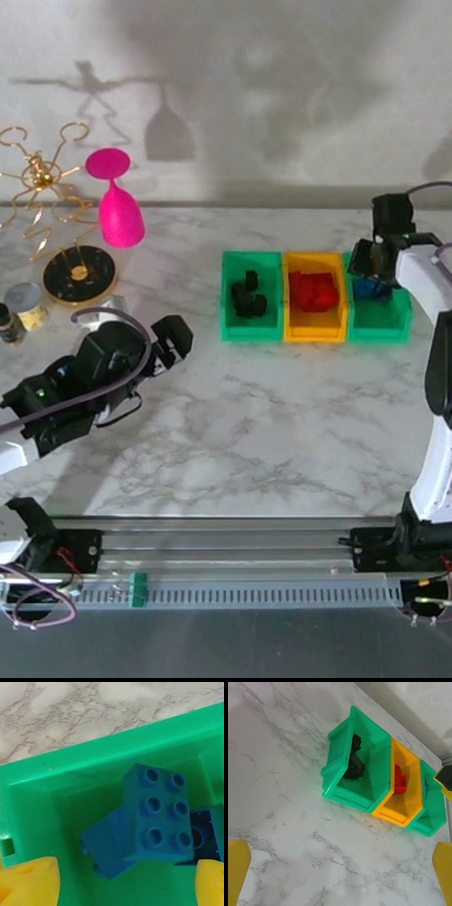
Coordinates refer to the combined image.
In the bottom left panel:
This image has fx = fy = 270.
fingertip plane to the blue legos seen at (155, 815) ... 42 millimeters.
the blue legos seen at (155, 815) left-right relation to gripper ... Right.
